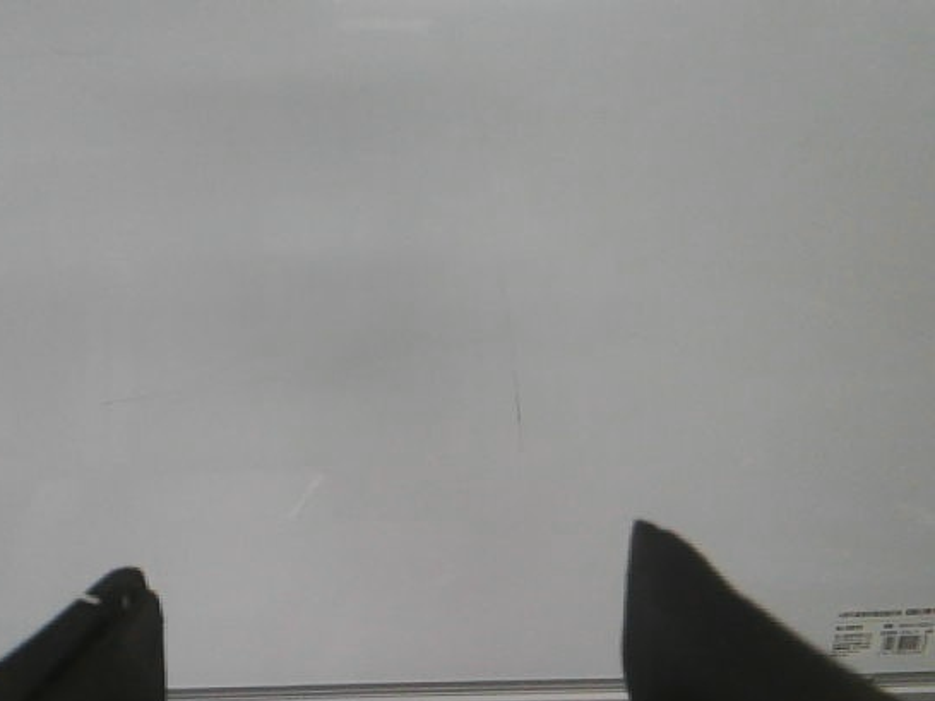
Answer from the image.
Prompt: I'm teleoperating. How do I nudge the gripper in its own frame to get to the board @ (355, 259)?
Response: Left: 1.6 centimeters, then up: 0.1 centimeters, then forward: 24.0 centimeters.

Prompt: What tool-frame translation puts the tip on the small printed label?
A: right: 23.4 centimeters, then down: 17.8 centimeters, then forward: 24.4 centimeters
B: left: 23.4 centimeters, then down: 17.8 centimeters, then forward: 24.4 centimeters
C: left: 23.4 centimeters, then up: 17.8 centimeters, then forward: 24.4 centimeters
D: right: 23.4 centimeters, then up: 17.8 centimeters, then forward: 24.4 centimeters
Response: A

